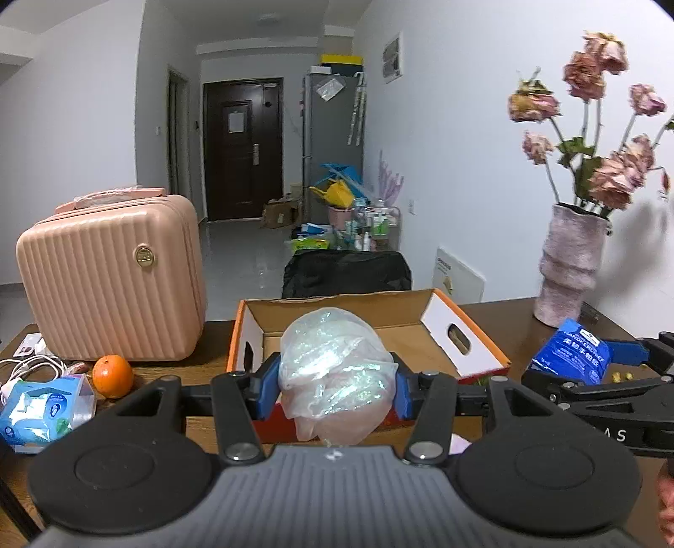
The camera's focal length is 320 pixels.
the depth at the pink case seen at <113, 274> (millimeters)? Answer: 340mm
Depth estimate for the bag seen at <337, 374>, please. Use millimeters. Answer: 119mm
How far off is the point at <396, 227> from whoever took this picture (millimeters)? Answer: 2029mm
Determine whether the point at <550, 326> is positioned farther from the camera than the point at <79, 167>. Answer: no
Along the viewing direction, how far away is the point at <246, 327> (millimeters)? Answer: 431mm
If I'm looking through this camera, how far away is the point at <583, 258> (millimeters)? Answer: 444mm
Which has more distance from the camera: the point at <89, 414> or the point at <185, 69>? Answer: the point at <185, 69>
